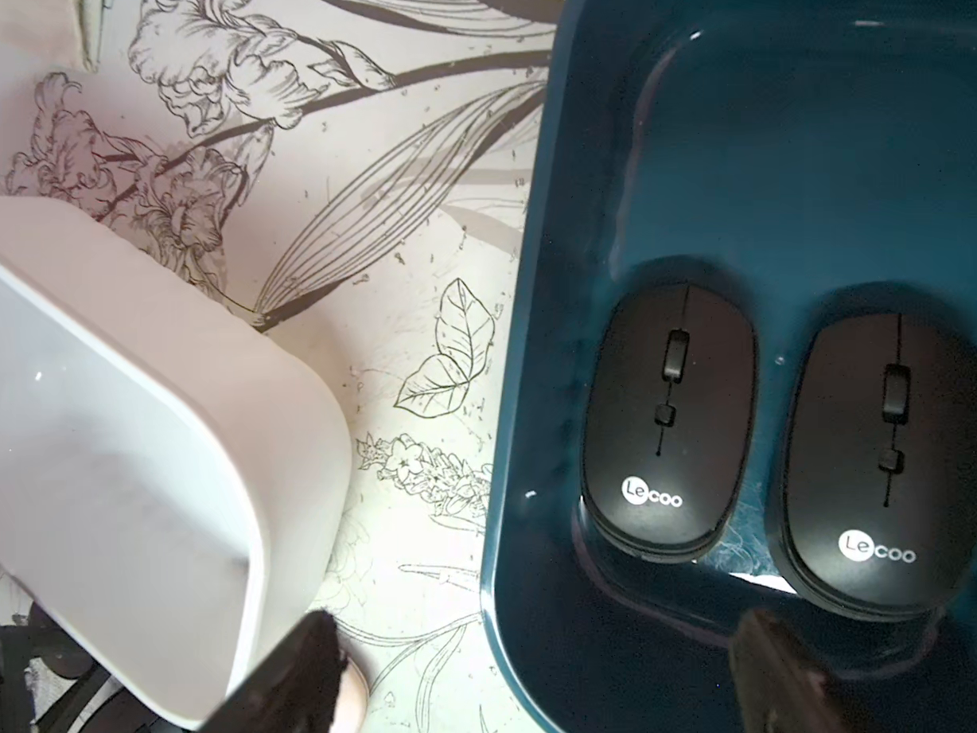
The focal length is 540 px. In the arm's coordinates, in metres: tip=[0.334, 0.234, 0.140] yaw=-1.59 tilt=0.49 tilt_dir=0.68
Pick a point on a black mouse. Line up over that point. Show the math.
Black mouse: pixel (674, 380)
Going straight down, the gripper lands at: (632, 467)
Gap right in the image: about 0.012 m
Gap up in the image: about 0.028 m
Image right, in the arm's axes = (cos(yaw), sin(yaw)) = (cos(-1.59), sin(-1.59)) = (-0.019, -1.000)
Image up, in the arm's axes = (-sin(yaw), cos(yaw)) = (1.000, -0.019)
Move = gap right * image right + gap up * image up = 0.012 * (-0.019, -1.000) + 0.028 * (1.000, -0.019) = (0.028, -0.013) m
Target = tip + move = (0.334, 0.234) + (0.028, -0.013) = (0.362, 0.221) m
Length of the move = sqrt(0.028^2 + (-0.013)^2) = 0.031 m
Lined up already (within 0.02 m)? 0.031 >= 0.02, so no
